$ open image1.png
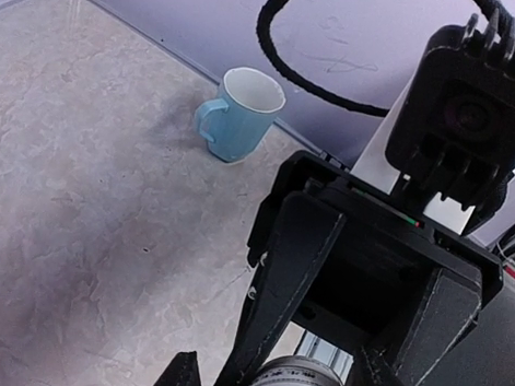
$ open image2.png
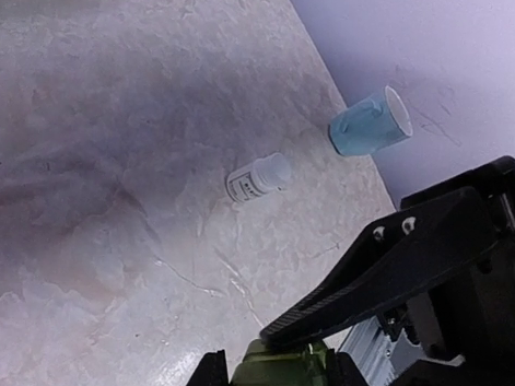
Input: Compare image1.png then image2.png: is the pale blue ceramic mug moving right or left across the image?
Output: Right.
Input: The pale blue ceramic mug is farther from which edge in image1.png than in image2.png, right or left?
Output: Right.
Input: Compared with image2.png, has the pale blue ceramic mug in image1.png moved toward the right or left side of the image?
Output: Left.
